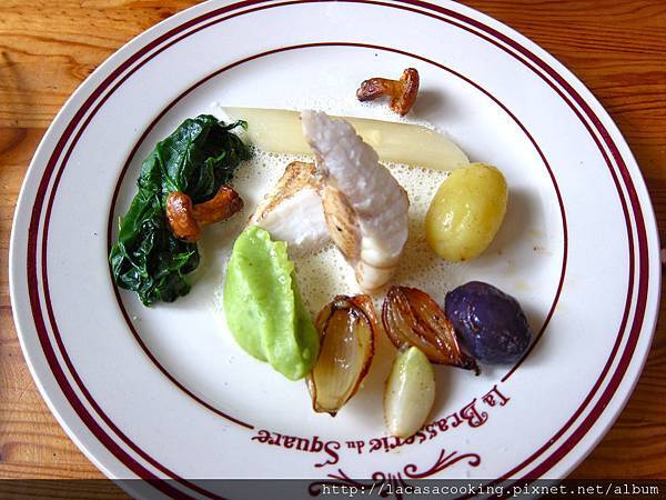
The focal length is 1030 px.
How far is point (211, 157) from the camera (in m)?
0.51
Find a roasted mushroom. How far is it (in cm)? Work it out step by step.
Pixel: (200, 212)
Edges: (168, 221), (242, 199)
Span in pixels = √((242 − 168)² + (221 − 199)²) = 77 px
Real span ≈ 3.7 cm
Depth = focal length × real span / span in pixels = 1030 × 3.7 / 77 = 49.5 cm
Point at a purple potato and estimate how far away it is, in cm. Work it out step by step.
Pixel: (487, 322)
Edges: (452, 290), (522, 353)
Span in pixels = √((522 − 452)² + (353 − 290)²) = 94 px
Real span ≈ 4.1 cm
Depth = focal length × real span / span in pixels = 1030 × 4.1 / 94 = 44.9 cm
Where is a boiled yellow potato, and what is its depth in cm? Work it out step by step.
Pixel: (466, 212)
Edges: (442, 256), (492, 167)
Span in pixels = √((492 − 442)² + (256 − 167)²) = 102 px
Real span ≈ 4.7 cm
Depth = focal length × real span / span in pixels = 1030 × 4.7 / 102 = 47.5 cm
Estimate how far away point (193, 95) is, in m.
0.54
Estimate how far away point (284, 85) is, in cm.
54.2
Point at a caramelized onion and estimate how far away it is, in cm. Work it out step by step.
Pixel: (342, 351)
Edges: (326, 411), (356, 296)
Span in pixels = √((356 − 326)² + (411 − 296)²) = 119 px
Real span ≈ 5.2 cm
Depth = focal length × real span / span in pixels = 1030 × 5.2 / 119 = 45.0 cm
